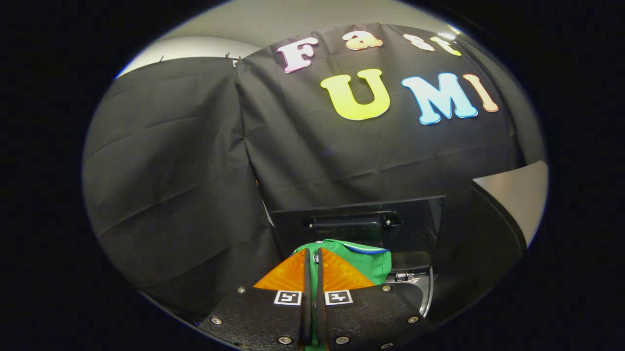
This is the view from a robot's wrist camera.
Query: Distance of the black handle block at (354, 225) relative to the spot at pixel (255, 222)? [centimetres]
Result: 58.3
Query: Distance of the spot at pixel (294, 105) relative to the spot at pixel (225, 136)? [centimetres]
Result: 39.7
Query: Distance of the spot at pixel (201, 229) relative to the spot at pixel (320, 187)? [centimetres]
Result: 60.3
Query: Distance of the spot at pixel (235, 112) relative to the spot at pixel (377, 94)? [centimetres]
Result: 75.7
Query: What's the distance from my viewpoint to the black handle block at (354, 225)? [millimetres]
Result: 282
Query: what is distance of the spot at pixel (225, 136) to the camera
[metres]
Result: 0.683
